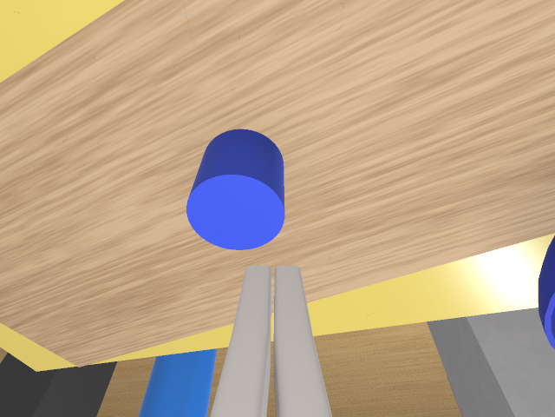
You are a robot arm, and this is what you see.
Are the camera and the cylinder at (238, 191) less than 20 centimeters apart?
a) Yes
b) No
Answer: a
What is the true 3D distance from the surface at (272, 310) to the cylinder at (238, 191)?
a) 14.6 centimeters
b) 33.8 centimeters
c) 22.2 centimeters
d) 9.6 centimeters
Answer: a
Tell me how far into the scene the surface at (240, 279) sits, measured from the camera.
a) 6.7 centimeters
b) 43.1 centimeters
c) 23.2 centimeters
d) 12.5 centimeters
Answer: c
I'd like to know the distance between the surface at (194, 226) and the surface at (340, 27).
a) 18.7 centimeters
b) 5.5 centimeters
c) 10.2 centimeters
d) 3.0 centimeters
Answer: c
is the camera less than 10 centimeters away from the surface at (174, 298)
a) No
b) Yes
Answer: a
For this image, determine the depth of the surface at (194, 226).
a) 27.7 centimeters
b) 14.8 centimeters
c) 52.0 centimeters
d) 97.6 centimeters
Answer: b
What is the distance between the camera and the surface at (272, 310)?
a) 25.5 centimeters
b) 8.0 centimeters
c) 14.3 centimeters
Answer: a
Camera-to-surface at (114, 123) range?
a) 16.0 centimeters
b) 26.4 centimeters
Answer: a
